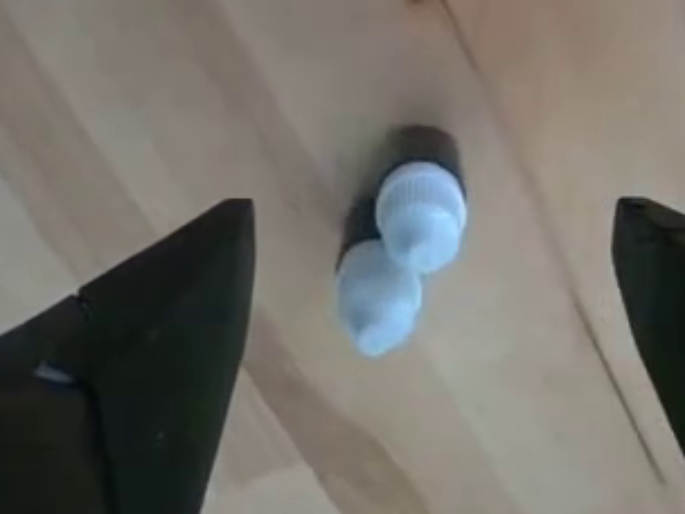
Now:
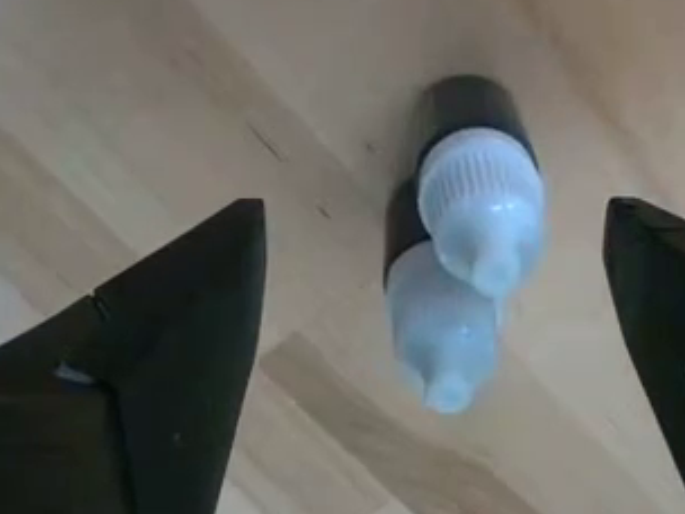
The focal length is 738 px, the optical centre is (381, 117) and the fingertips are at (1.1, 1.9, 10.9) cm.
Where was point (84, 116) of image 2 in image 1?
[129, 99]
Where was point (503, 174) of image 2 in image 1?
[443, 196]
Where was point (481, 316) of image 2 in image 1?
[407, 293]
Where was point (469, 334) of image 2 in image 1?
[396, 304]
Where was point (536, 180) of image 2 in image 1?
[463, 208]
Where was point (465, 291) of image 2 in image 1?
[399, 273]
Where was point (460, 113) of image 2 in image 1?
[419, 151]
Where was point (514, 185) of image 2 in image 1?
[450, 206]
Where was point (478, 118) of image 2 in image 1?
[431, 157]
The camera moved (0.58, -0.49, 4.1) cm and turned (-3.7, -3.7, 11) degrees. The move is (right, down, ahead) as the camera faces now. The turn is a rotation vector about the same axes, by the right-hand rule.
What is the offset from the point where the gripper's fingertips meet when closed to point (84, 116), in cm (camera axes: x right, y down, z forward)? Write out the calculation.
Match in image 1: (129, 99)
Lens distortion: small
Corrected for the turn = (129, 99) rotated by (3.7, 3.7, -11) degrees = (177, 95)
Disparity in x = 177 − 84 = 93 px
Pixels from centre = 177 − 381 = -204 px
Depth = (focal length × move right − pixels from centre × move ahead) / disparity = (738 × 0.58 − (-204) × 4.1) / 93 = (428.04 − (-836.4)) / 93 = 1264.44 / 93 = 13.6 cm
Right of the camera = (x − centre x) × depth / focal length = (84 − 381) × 13.6 / 738 = -5.5 cm
Down from the camera = (y − centre y) × depth / focal length = (116 − 117) × 13.6 / 738 = 0.0 cm
Offset = (right, down, depth) − fingertips = (-5.5, 0.0, 13.6) − (1.1, 1.9, 10.9) = (-6.6, -1.9, 2.7) cm
Between the fingers? no
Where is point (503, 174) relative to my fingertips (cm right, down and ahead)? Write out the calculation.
Match in image 1: (443, 196)
Lens distortion: small
Corrected for the turn = (443, 196) rotated by (3.7, 3.7, -11) degrees = (500, 131)
Disparity in y = 131 − 174 = -43 px
Pixels from centre = 131 − 117 = 14 px
Depth = (focal length × move down − pixels from centre × move ahead) / disparity = (738 × (-0.49) − 14 × 4.1) / (-43) = (-361.62 − 57.4) / (-43) = -419.02 / (-43) = 9.7 cm
Right of the camera = (x − centre x) × depth / focal length = (503 − 381) × 9.7 / 738 = 1.6 cm
Down from the camera = (y − centre y) × depth / focal length = (174 − 117) × 9.7 / 738 = 0.7 cm
Offset = (right, down, depth) − fingertips = (1.6, 0.7, 9.7) − (1.1, 1.9, 10.9) = (0.5, -1.2, -1.2) cm
Between the fingers? maybe
